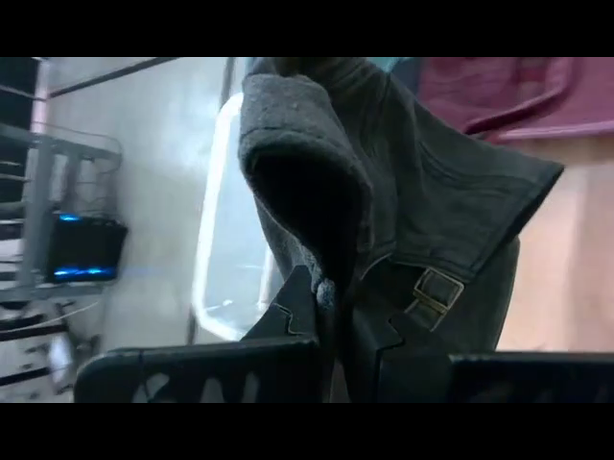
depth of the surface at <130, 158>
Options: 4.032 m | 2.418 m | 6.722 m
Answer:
2.418 m
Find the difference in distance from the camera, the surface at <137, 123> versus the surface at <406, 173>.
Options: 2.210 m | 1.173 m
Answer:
2.210 m
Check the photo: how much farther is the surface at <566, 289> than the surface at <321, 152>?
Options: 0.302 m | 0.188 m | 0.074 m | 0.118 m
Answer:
0.188 m
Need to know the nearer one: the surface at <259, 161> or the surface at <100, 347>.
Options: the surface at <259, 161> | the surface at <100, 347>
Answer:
the surface at <259, 161>
